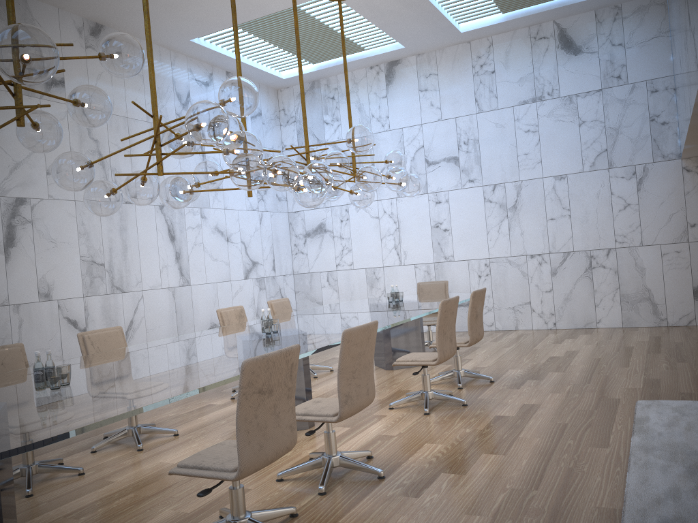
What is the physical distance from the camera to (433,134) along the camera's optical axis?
424 inches

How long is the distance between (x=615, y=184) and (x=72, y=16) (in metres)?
8.20

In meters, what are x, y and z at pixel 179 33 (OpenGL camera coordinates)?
(-2.51, 3.38, -8.94)

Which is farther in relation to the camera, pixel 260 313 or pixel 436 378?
pixel 260 313

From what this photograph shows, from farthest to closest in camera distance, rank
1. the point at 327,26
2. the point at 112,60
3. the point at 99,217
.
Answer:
the point at 327,26
the point at 99,217
the point at 112,60

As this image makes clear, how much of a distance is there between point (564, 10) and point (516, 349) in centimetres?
532

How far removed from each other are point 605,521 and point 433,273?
7919mm

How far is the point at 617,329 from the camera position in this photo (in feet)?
30.7

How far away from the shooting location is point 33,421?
261 cm

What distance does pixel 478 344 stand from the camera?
9000mm

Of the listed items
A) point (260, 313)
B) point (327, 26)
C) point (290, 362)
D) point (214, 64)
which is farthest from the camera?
point (260, 313)

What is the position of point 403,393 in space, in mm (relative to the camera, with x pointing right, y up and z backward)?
(557, -1364, -6219)

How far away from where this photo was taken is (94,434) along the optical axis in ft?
18.6

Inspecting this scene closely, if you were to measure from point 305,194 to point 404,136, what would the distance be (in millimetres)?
6538

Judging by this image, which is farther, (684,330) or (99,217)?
(684,330)

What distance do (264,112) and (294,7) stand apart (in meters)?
5.66

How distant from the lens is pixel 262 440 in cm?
296

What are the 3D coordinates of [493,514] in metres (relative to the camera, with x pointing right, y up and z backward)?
(0.77, -1.34, -3.21)

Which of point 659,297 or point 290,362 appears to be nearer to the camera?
point 290,362

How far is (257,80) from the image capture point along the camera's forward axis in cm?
1152

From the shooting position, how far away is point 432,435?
470cm

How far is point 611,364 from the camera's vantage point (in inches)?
266

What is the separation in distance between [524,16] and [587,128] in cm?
202
